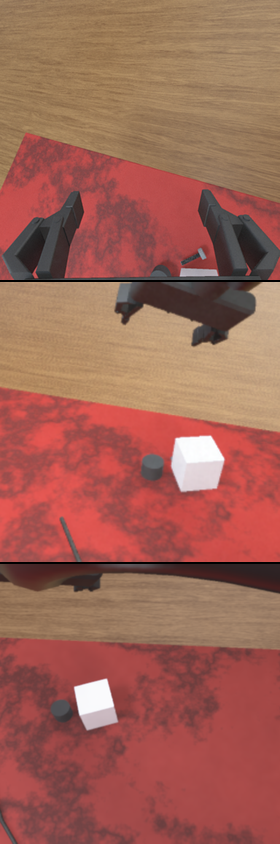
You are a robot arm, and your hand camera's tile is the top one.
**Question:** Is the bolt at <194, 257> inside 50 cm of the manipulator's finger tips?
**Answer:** Yes.

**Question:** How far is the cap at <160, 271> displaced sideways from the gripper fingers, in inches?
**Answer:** Should be 1.2 in to the right.

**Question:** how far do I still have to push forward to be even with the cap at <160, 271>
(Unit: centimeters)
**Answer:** Around 2.9 cm to go.

